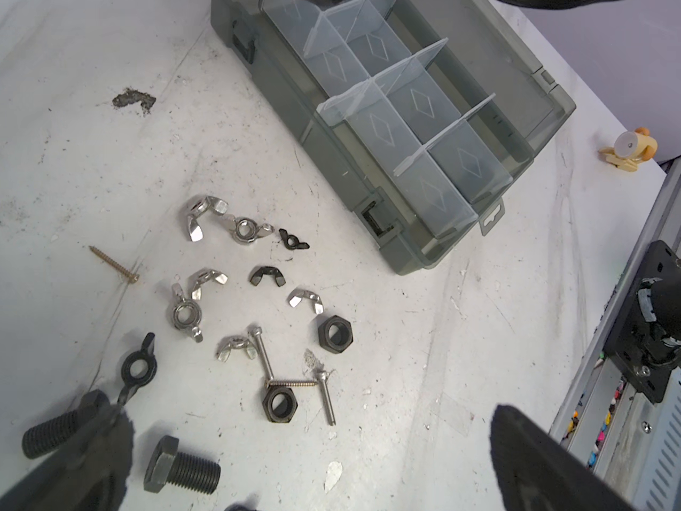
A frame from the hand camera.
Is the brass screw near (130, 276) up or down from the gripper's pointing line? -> down
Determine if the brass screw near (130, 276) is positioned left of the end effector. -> Yes
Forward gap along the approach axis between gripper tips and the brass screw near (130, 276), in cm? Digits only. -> 14.7
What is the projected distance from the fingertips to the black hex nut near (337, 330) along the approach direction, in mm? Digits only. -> 159
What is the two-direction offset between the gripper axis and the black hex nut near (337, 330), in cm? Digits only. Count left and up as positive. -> [-2.0, -11.3]
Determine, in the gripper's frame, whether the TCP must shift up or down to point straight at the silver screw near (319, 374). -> down
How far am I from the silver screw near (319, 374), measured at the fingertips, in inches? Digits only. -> 7.1
